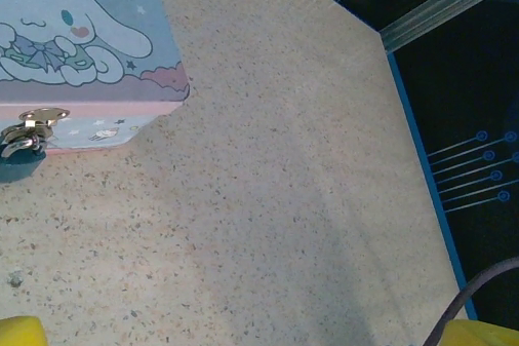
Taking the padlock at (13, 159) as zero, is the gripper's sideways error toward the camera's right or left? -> right
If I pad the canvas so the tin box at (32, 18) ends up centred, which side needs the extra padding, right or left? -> left
